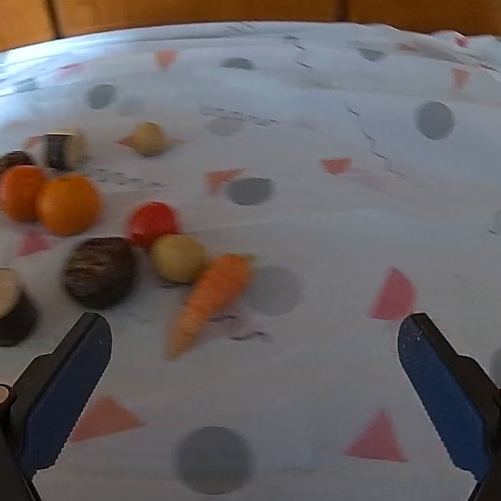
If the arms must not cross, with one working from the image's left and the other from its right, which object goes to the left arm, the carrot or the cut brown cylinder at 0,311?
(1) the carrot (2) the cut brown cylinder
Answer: (2)
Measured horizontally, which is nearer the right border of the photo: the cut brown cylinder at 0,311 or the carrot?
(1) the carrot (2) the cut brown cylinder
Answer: (1)
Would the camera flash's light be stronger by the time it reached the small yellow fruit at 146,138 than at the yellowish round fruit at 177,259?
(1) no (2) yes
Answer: (1)
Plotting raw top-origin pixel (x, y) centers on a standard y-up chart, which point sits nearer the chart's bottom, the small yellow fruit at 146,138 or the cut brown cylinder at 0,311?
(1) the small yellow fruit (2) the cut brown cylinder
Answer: (1)
